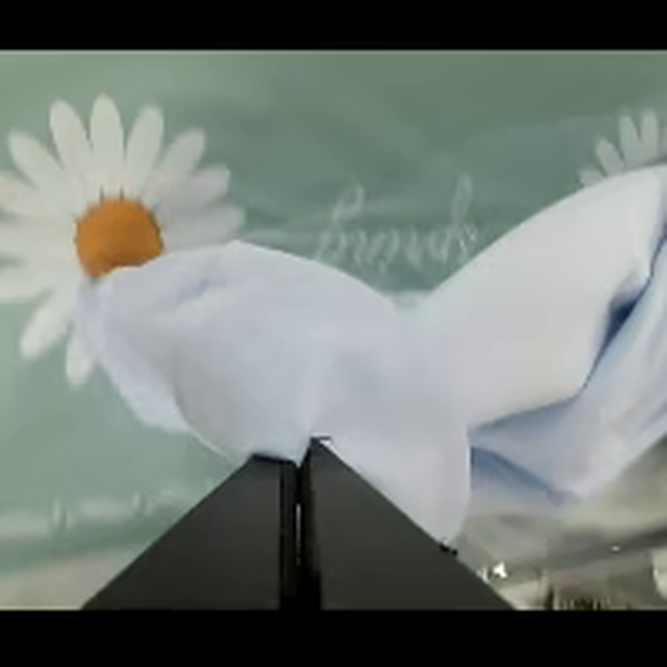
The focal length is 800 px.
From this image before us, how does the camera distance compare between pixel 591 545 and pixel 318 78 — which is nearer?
pixel 318 78

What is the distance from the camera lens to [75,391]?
0.344 meters

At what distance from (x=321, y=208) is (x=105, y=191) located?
10.4 centimetres

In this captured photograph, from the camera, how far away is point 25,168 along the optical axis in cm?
33.3

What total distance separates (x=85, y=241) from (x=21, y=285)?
0.032m

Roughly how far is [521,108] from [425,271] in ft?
0.349

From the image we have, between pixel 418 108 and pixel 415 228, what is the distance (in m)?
0.061

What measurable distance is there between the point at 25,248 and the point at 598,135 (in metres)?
0.317

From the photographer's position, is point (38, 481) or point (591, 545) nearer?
point (38, 481)

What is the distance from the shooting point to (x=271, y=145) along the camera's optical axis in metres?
0.379

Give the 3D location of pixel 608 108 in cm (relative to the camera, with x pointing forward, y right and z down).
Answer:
(46.3, 15.7, -12.8)

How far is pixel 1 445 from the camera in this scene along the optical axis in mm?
333

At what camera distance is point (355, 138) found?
0.397 meters

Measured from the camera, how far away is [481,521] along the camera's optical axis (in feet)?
1.439

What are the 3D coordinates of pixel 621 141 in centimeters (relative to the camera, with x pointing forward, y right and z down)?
(46.8, 16.6, -11.1)

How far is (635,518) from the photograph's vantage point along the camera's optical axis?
489 millimetres

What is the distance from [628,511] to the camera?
486mm

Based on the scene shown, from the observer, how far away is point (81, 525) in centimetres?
34.7

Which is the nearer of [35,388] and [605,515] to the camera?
[35,388]

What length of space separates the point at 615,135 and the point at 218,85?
23.6 centimetres

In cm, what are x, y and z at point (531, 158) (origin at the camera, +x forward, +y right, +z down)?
(44.3, 10.9, -9.6)
